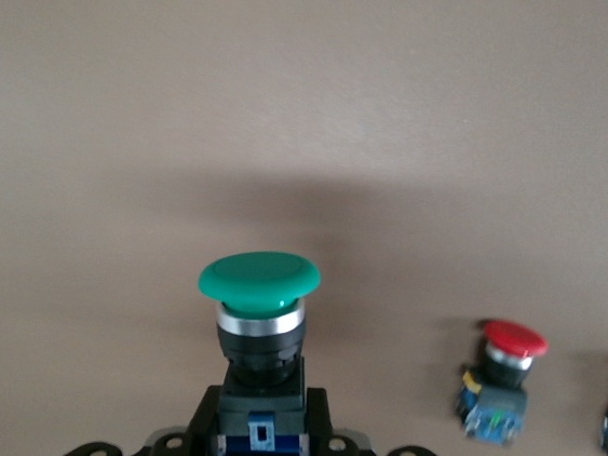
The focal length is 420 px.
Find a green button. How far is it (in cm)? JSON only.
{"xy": [259, 279], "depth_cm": 13.4}
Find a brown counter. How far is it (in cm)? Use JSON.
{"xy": [110, 141], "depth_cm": 27.4}
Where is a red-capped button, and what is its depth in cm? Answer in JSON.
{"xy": [502, 373], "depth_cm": 26.7}
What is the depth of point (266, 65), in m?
0.256
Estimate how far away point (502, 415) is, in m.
0.271
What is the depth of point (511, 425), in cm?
27.3
